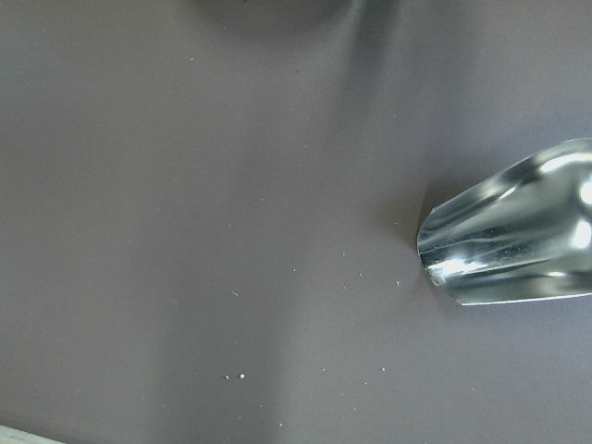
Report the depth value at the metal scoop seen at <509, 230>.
The depth is 28.4 cm.

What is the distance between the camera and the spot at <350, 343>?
I'd say 31.0 cm.

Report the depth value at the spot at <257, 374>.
Maybe 31.2 cm.

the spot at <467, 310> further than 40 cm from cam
No

